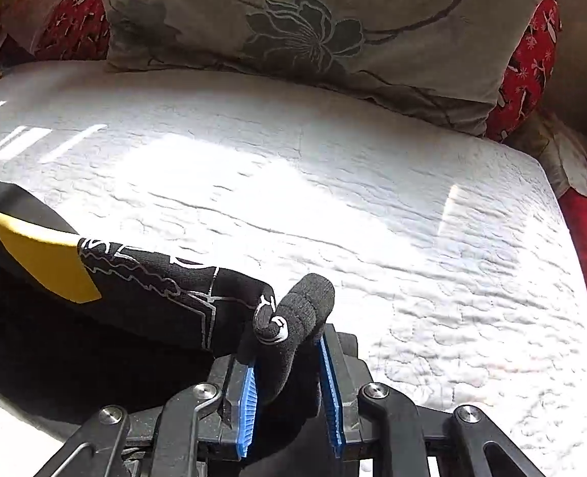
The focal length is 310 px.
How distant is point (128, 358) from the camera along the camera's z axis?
0.490 ft

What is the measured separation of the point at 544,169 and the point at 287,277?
1.942 feet

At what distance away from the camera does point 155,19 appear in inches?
13.68

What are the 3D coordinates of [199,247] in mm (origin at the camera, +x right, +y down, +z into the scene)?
(-66, 6, 215)

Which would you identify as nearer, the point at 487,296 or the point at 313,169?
the point at 487,296

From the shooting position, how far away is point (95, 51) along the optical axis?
485 mm

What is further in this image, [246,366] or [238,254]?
[238,254]

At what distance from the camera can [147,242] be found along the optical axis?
0.212 metres

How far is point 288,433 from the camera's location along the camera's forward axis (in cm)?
14.2

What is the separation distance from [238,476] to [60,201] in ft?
0.836

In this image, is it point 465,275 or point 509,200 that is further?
point 509,200

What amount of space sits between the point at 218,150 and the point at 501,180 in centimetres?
32.2

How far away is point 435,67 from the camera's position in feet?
1.046

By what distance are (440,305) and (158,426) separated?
0.664 feet

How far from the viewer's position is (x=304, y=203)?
251 millimetres

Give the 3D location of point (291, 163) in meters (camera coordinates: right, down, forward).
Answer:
(-0.001, -0.068, 0.279)

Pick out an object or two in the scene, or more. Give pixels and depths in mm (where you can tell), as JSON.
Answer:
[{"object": "red patterned cushion", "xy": [528, 68]}, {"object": "grey flowered pillow", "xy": [304, 12], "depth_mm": 309}]

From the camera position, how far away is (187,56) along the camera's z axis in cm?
40.1
